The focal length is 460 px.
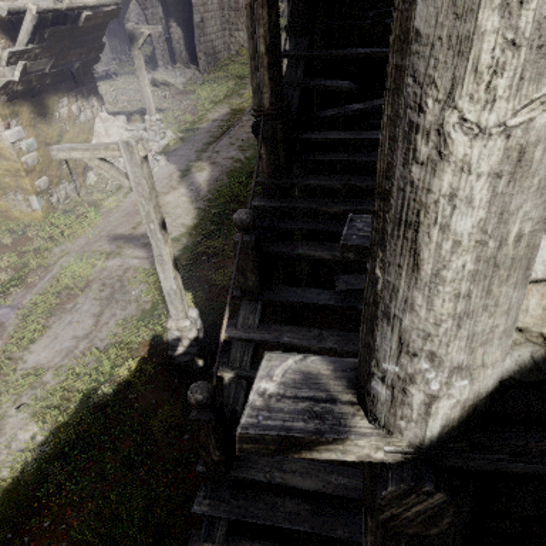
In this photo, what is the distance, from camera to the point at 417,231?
4.27 ft

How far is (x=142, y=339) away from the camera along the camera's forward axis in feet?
35.5

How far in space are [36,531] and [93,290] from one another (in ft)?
21.8

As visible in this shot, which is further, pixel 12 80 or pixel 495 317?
pixel 12 80

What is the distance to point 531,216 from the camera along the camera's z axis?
3.98 feet

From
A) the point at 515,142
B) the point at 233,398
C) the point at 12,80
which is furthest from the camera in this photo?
the point at 12,80

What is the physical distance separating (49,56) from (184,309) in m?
11.4

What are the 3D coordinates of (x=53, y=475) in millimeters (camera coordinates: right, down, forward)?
(-3743, 3532, 8244)

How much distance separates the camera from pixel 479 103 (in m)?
1.07

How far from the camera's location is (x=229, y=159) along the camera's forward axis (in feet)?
63.5

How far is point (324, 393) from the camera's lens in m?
1.98

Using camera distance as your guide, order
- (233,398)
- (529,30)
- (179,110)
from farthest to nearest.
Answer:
(179,110), (233,398), (529,30)

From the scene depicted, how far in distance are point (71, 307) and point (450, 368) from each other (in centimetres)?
1223

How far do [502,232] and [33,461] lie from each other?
30.6 feet

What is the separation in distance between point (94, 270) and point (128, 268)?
0.88 m

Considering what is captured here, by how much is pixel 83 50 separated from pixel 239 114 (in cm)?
824

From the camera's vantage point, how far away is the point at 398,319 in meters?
1.47

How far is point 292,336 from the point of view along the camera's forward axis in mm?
6021

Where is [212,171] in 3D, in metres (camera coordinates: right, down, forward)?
(-2.27, -3.96, 18.59)

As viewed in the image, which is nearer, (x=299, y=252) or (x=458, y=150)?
(x=458, y=150)

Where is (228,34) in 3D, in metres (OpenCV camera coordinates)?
(-3.05, -17.40, 34.91)

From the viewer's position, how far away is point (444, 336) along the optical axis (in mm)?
1405

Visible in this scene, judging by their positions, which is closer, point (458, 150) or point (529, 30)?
point (529, 30)
